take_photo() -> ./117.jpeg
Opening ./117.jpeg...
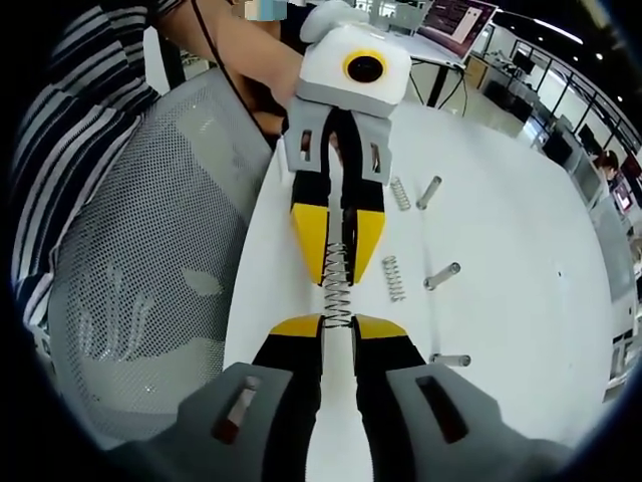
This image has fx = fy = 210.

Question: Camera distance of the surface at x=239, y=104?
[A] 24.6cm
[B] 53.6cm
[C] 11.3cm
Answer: [A] 24.6cm

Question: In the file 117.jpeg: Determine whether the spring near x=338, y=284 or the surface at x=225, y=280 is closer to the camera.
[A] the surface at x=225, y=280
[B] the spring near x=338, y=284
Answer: [B] the spring near x=338, y=284

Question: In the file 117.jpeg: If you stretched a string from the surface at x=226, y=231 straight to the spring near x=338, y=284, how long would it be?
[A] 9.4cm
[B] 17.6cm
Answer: [B] 17.6cm

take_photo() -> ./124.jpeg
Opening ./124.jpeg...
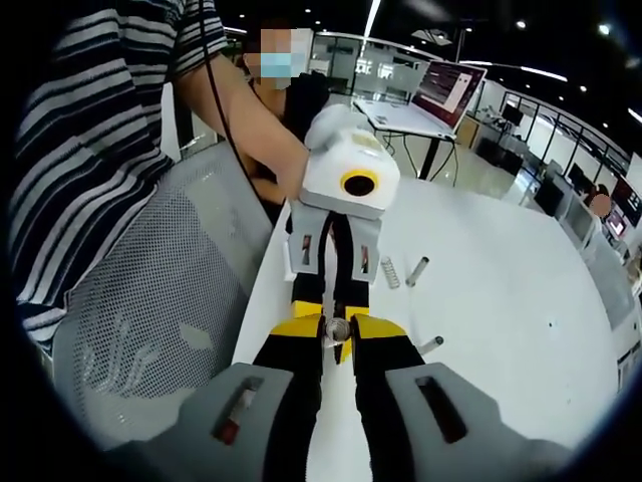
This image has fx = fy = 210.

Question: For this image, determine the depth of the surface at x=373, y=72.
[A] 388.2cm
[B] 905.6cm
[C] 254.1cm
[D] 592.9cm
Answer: [A] 388.2cm

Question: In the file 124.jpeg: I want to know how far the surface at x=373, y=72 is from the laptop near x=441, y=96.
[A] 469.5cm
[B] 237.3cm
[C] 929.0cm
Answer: [A] 469.5cm

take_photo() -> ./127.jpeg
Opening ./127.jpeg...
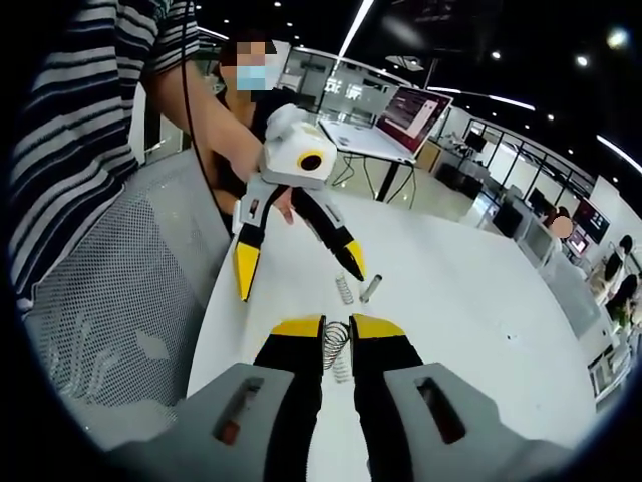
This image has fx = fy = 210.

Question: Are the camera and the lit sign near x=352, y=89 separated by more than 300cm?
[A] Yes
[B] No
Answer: [A] Yes

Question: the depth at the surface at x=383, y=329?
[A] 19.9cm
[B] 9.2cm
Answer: [B] 9.2cm

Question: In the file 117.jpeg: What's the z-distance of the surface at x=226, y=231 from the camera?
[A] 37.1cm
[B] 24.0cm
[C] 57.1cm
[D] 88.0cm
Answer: [B] 24.0cm

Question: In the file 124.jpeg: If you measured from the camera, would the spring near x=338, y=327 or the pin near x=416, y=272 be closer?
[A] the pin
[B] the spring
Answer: [B] the spring

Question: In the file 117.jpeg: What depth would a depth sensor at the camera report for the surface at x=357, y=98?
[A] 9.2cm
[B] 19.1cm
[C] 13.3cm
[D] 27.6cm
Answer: [C] 13.3cm

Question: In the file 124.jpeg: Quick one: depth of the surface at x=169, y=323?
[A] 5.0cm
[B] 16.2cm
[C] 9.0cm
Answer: [B] 16.2cm

